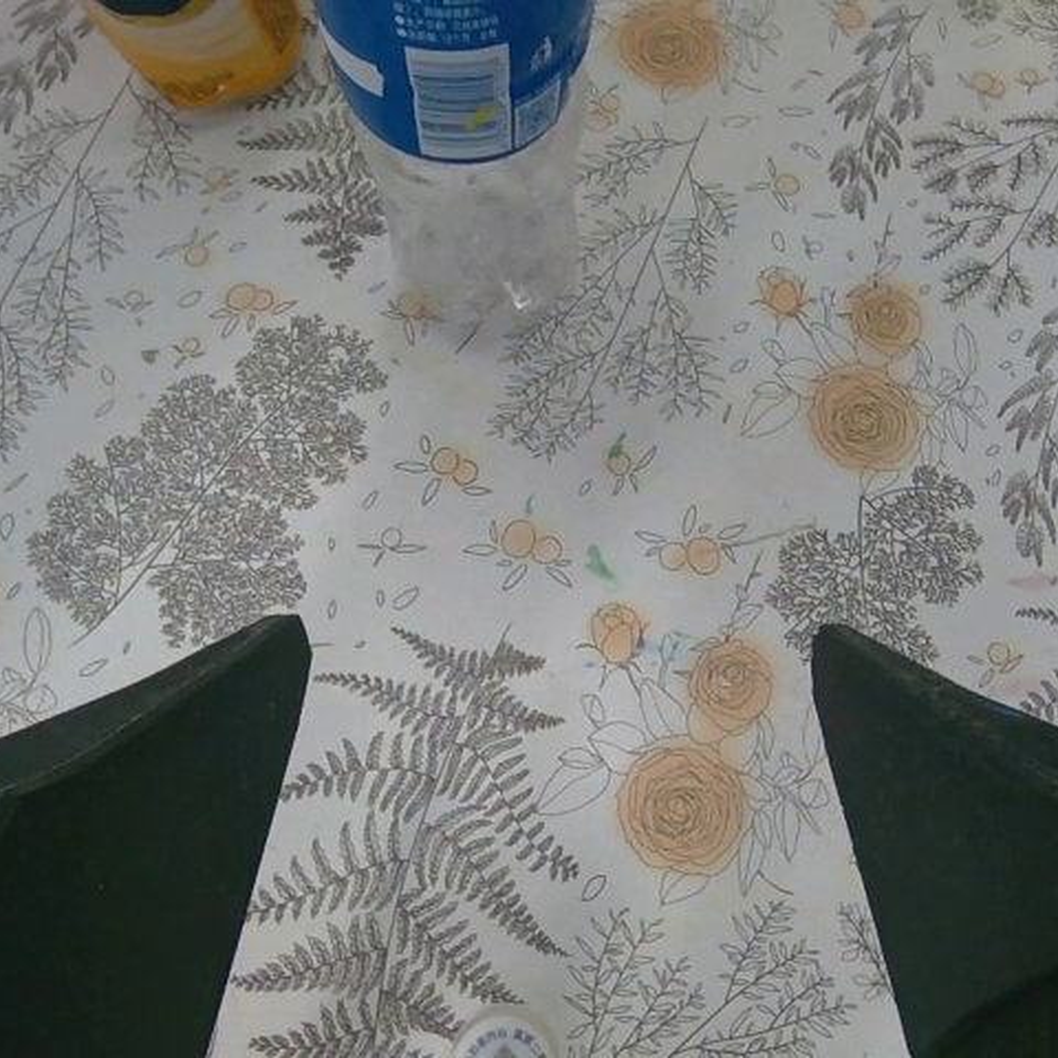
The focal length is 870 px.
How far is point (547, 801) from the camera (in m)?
0.263
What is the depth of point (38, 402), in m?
0.290
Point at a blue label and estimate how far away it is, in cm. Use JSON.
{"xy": [452, 78], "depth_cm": 18.7}
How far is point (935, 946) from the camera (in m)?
0.107
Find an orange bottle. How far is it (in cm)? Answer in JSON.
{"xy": [208, 54], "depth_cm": 29.3}
